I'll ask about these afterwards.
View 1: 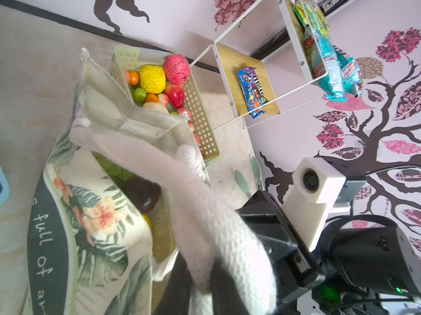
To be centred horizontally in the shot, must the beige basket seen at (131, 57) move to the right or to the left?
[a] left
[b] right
b

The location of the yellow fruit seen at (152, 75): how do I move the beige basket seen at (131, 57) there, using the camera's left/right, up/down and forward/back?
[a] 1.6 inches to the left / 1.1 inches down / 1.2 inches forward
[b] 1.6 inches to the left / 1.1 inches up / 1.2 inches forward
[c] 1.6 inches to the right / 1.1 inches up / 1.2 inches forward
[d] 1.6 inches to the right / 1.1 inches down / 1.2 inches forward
d

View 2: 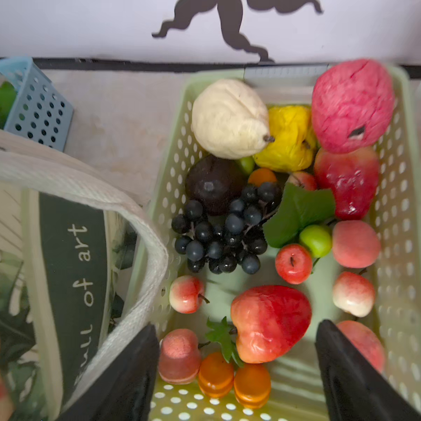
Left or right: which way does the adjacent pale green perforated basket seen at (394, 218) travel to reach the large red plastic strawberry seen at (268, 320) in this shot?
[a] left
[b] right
a

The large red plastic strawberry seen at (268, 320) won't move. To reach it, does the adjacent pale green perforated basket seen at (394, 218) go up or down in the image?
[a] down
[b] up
a

